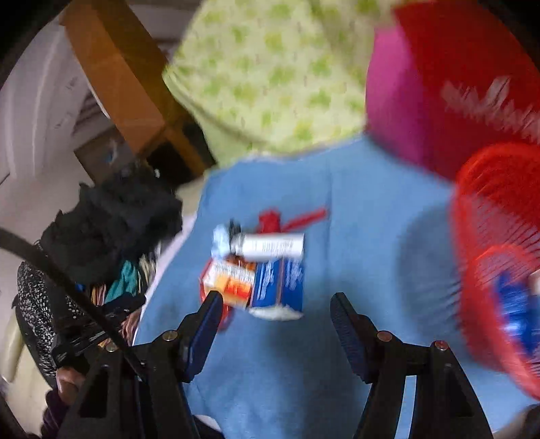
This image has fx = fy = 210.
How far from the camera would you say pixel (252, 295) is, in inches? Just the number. 11.0
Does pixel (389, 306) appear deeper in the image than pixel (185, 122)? no
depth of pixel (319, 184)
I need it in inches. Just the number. 19.3
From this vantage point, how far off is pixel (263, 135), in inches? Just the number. 34.3
